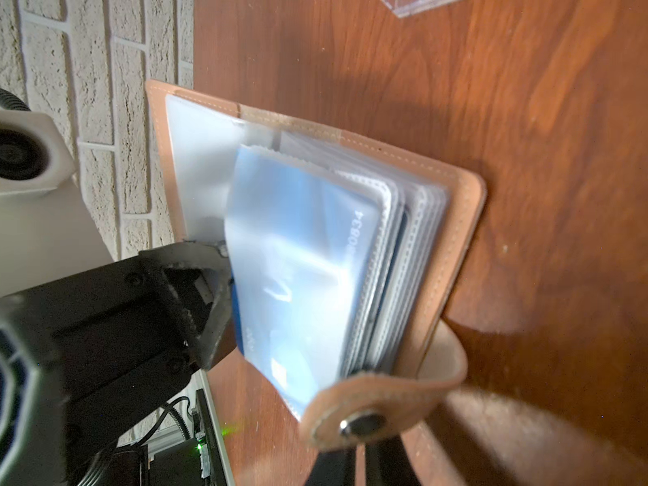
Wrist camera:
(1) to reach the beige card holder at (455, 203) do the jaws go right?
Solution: Yes.
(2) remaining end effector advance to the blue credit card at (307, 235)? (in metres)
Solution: 0.010 metres in the pointing direction.
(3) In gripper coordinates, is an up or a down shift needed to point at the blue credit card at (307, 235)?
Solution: In the gripper's frame, the vertical direction toward the blue credit card at (307, 235) is up.
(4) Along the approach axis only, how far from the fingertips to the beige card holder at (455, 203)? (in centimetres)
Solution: Close to 0.8 centimetres.
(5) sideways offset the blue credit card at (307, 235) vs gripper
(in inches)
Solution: For the blue credit card at (307, 235): 0.7 inches left.
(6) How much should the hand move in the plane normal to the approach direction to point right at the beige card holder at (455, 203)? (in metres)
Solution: In the gripper's own frame, pointing the fingers straight at the beige card holder at (455, 203) calls for a shift of 0.024 metres right and 0.063 metres up.
